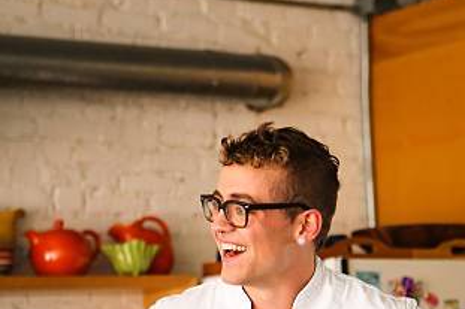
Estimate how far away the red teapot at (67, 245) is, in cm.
417.2
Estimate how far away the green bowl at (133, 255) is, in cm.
428.5
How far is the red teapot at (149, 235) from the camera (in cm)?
439.8
